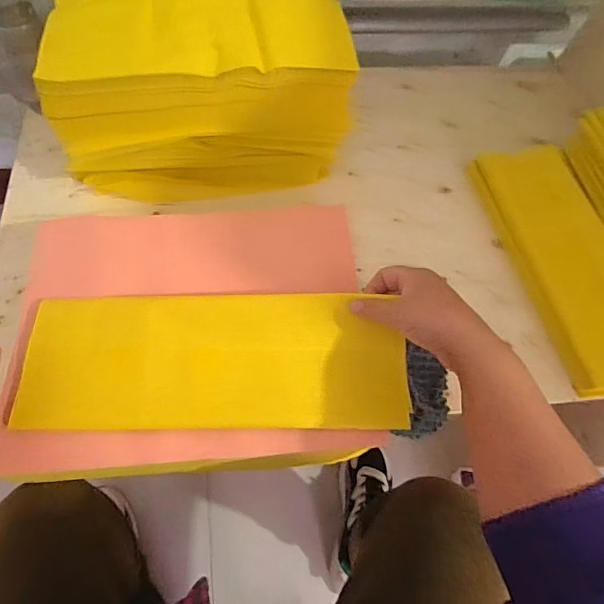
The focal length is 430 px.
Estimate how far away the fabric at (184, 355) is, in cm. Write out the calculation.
Endpoints: (22, 363), (406, 363)
True size ≈ 36.1 cm
Apparent size = 406 - 22 = 384 px
Depth = focal length · true size / apparent size = 430 · 36.1 / 384 = 40.4 cm
